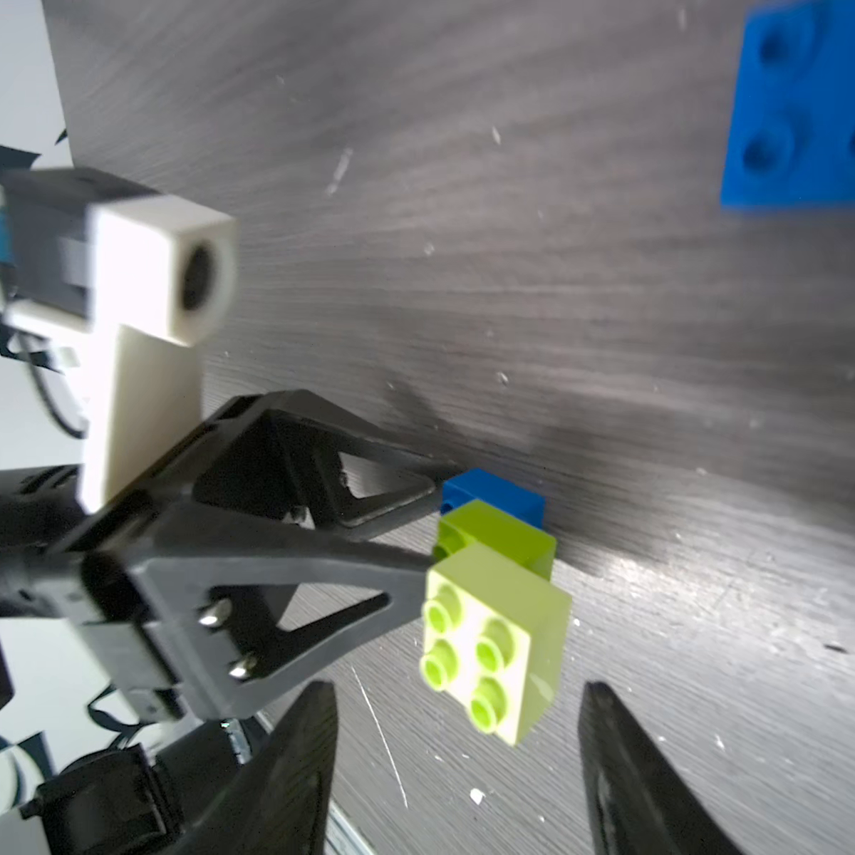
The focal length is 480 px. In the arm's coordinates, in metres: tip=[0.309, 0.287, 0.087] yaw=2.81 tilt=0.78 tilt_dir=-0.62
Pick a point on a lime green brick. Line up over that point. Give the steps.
Lime green brick: at (494, 613)
Going straight down, the gripper lands at: (539, 648)
Error right in the image ≈ -0.012 m
Error up in the image ≈ 0.004 m
Image right, in the arm's axes = (cos(yaw), sin(yaw)) = (cos(2.81), sin(2.81)) = (-0.946, 0.326)
Image up, in the arm's axes = (-sin(yaw), cos(yaw)) = (-0.326, -0.946)
Move = error right × image right + error up × image up = -0.012 × (-0.946, 0.326) + 0.004 × (-0.326, -0.946) = (0.010, -0.008) m
New position = tip + move = (0.309, 0.287) + (0.010, -0.008) = (0.319, 0.279) m
Length of the move = √(0.010² + (-0.008)²) = 0.013 m
Lined up to begin with (within 0.02 m)? 0.013 < 0.02, so yes
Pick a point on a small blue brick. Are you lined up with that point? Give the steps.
Small blue brick: at (514, 500)
Going straight down, the gripper lands at: (539, 648)
Error right in the image ≈ -0.042 m
Error up in the image ≈ 0.010 m
Image right, in the arm's axes = (cos(yaw), sin(yaw)) = (cos(2.81), sin(2.81)) = (-0.946, 0.326)
Image up, in the arm's axes = (-sin(yaw), cos(yaw)) = (-0.326, -0.946)
Move = error right × image right + error up × image up = -0.042 × (-0.946, 0.326) + 0.010 × (-0.326, -0.946) = (0.036, -0.023) m
New position = tip + move = (0.309, 0.287) + (0.036, -0.023) = (0.345, 0.264) m
Length of the move = √(0.036² + (-0.023)²) = 0.043 m
Lined up (within 0.02 m)? 0.043 ≥ 0.02, so no
